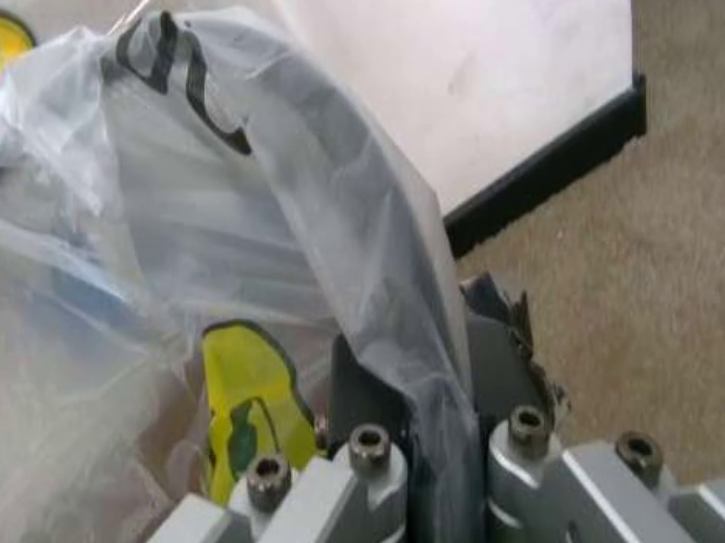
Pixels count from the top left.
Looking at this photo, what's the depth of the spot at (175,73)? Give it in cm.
Approximately 13.5 cm.
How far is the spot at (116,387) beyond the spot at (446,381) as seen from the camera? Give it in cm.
Approximately 5.7 cm.
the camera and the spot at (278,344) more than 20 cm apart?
No.
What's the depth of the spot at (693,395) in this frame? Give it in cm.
Approximately 41.2 cm.
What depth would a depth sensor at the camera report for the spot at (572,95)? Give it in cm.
Approximately 53.2 cm.
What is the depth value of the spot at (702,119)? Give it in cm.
Approximately 55.3 cm.
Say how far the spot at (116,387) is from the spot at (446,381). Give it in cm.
Approximately 11.0 cm.
